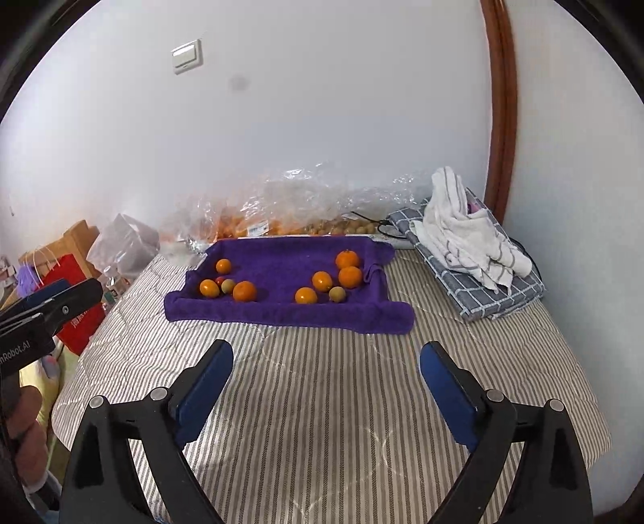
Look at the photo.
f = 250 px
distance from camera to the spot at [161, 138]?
The z-distance from the camera to the spot at [161, 138] is 0.515 metres.
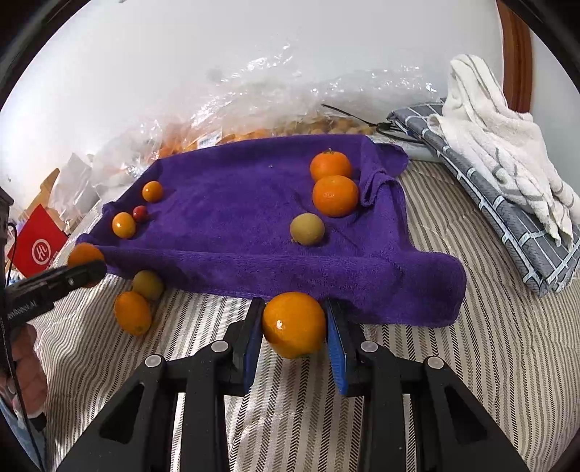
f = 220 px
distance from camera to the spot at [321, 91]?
The z-distance from the camera to the spot at [321, 91] is 0.260 metres.
